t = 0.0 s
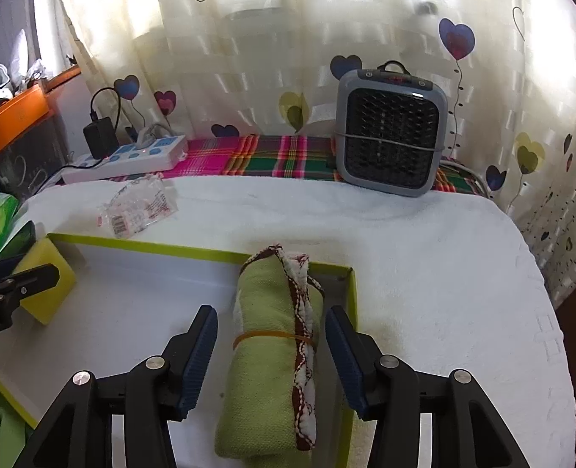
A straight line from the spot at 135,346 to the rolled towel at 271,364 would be 107 millimetres long.
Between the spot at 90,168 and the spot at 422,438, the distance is 518 millimetres.
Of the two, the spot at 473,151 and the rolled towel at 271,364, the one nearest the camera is the rolled towel at 271,364.
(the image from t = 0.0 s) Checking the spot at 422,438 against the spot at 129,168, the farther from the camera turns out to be the spot at 129,168.
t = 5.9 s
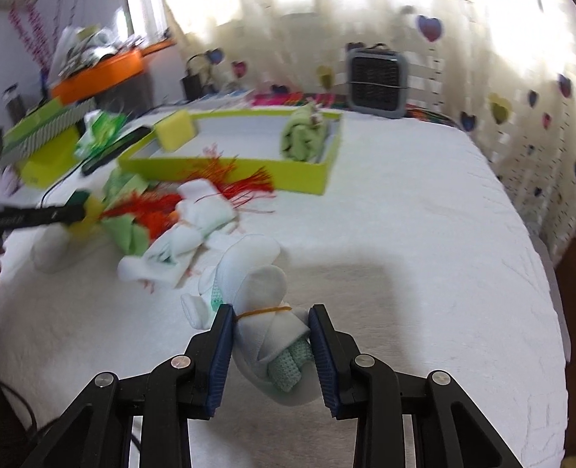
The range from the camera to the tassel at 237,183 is 258 millimetres.
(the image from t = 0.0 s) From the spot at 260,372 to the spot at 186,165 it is 332 millimetres.
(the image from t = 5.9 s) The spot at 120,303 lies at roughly 168 millimetres from the camera.
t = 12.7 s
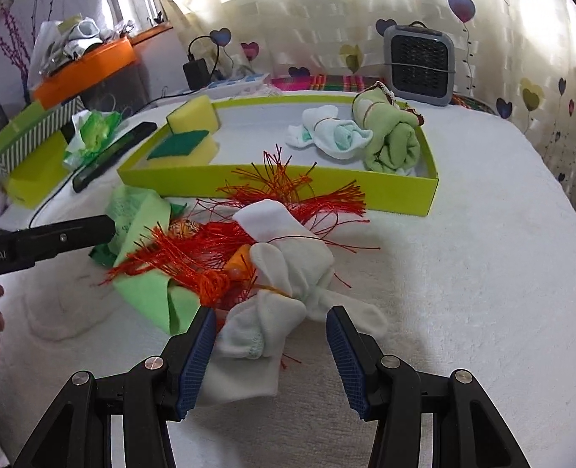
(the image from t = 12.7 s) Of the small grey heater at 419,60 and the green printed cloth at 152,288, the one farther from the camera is the small grey heater.
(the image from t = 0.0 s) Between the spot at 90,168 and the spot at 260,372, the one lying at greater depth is the spot at 90,168.
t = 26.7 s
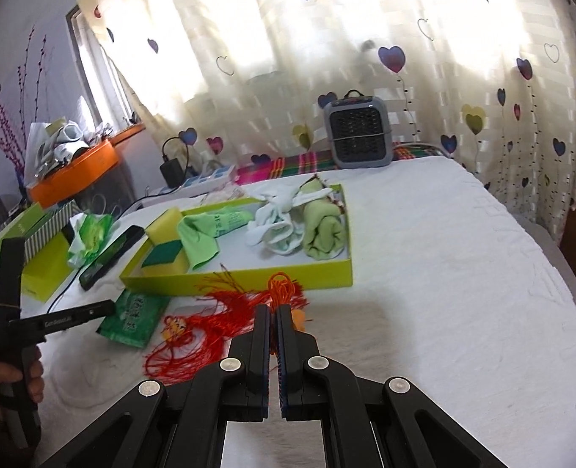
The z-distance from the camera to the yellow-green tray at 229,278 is 242 millimetres.
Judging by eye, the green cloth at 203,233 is 338 millimetres from the camera.
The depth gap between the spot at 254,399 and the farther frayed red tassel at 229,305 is 178 millimetres.
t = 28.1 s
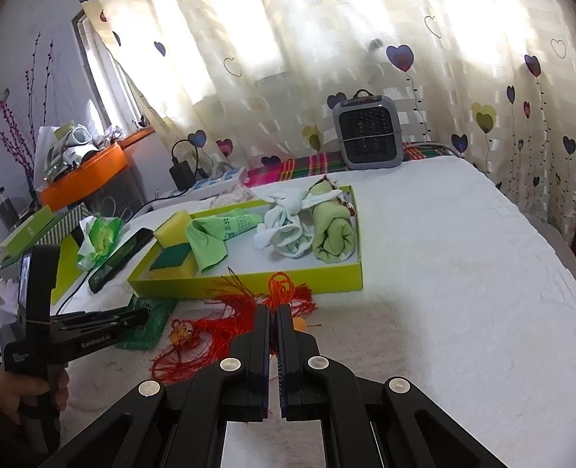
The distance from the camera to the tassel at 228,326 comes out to 219 millimetres.
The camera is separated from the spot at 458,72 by 386 millimetres.
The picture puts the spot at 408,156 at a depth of 473 millimetres.
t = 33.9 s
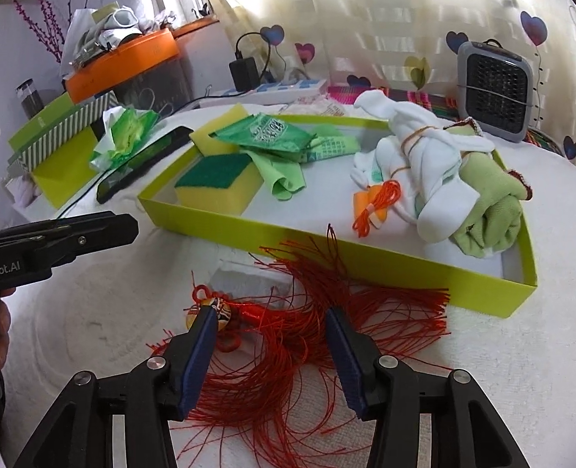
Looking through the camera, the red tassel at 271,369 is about 112 millimetres away.
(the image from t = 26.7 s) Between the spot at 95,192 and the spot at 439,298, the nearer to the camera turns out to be the spot at 439,298.
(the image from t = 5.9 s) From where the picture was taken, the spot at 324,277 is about 178 millimetres away.
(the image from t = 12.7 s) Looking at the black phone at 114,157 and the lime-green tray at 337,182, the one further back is the black phone.
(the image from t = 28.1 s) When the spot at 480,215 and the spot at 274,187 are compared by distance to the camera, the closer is the spot at 480,215.
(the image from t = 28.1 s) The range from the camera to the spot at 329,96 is 500 millimetres.
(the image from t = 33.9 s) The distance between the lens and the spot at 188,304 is 153 millimetres.
